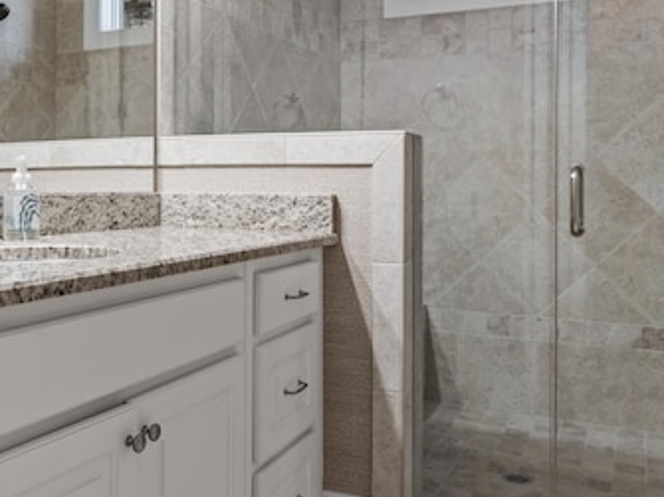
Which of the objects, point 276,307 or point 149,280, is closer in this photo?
point 149,280

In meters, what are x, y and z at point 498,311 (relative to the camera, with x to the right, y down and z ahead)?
(0.51, 0.20, 2.52)

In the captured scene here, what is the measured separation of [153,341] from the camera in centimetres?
122

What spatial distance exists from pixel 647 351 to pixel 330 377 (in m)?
1.10

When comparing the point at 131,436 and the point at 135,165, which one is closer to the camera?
the point at 131,436

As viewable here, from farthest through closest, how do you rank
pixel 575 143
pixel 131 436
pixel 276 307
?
1. pixel 575 143
2. pixel 276 307
3. pixel 131 436

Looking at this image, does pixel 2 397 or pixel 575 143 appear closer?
pixel 2 397

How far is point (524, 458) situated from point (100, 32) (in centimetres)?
170

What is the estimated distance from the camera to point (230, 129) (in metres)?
2.37

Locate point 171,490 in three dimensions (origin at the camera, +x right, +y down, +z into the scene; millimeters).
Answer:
(-268, 402, 1276)

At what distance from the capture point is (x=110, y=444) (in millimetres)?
1103

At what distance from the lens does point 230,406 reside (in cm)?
148

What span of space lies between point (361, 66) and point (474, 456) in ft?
4.32

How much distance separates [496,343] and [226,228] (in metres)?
0.98

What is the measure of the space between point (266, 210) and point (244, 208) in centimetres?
7

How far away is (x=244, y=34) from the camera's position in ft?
8.28

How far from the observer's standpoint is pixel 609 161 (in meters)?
2.51

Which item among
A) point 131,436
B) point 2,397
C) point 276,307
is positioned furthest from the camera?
point 276,307

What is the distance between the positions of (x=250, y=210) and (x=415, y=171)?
17.3 inches

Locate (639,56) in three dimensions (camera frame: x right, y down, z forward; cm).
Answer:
(95, -60, 254)

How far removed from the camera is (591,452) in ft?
7.82

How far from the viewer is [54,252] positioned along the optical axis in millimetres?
1586

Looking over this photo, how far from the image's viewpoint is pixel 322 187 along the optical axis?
1992 mm
